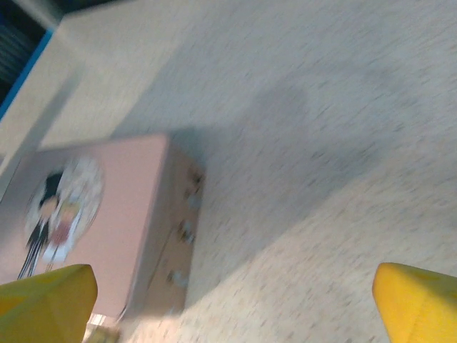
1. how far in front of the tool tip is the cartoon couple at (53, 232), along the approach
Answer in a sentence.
To be level with the cartoon couple at (53, 232), the gripper must still advance 16.4 centimetres.
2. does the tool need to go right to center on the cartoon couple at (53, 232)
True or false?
False
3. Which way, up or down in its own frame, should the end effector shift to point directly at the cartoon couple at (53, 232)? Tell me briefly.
You'd move down.
